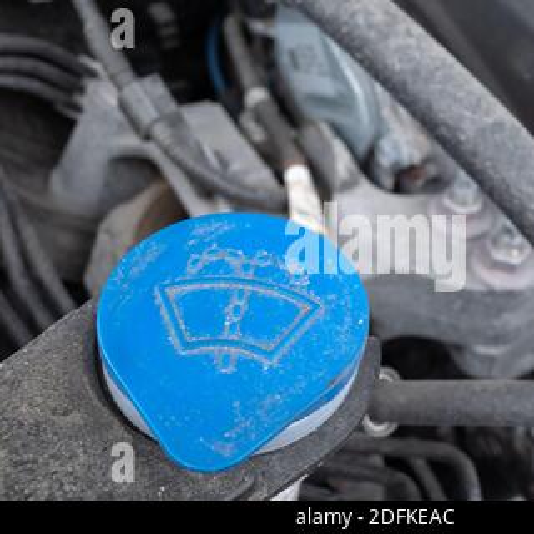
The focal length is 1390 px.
The camera is separated from the blue cap at (231, 334) by 11.2 in.
In reality, the blue cap at (231, 334) is 2.1 in wide.
